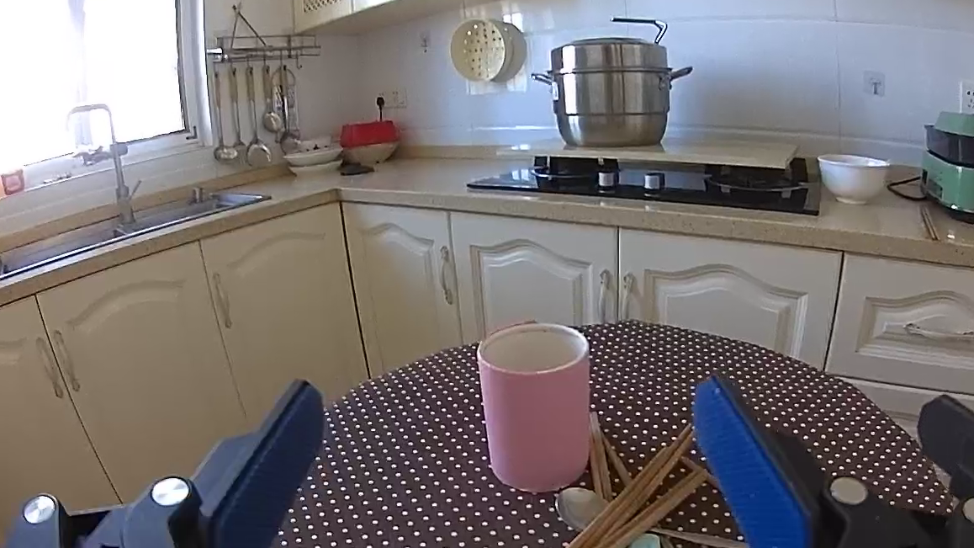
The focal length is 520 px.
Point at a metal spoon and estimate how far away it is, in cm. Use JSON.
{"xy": [256, 153], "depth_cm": 166.3}
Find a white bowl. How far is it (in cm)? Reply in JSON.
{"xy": [854, 180], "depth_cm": 79.1}
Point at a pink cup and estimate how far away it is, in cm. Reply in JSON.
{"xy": [518, 401], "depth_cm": 34.4}
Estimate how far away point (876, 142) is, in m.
1.03
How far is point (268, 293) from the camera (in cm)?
120.9
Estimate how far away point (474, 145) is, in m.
1.80
